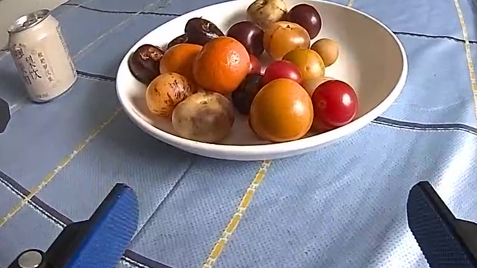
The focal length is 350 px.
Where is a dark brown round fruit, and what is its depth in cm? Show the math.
Pixel: (305, 15)
Edges: (293, 7), (320, 29)
Size in the image = √((320 - 293)² + (29 - 7)²) = 35 px
Physical size ≈ 3.7 cm
Depth = focal length · physical size / size in the image = 350 · 3.7 / 35 = 37.0 cm
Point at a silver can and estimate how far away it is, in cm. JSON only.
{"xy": [38, 48], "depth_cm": 30.1}
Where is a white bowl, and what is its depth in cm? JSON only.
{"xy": [372, 62], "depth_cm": 31.9}
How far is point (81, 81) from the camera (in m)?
0.36
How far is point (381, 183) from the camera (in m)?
0.22
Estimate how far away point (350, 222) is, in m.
0.20
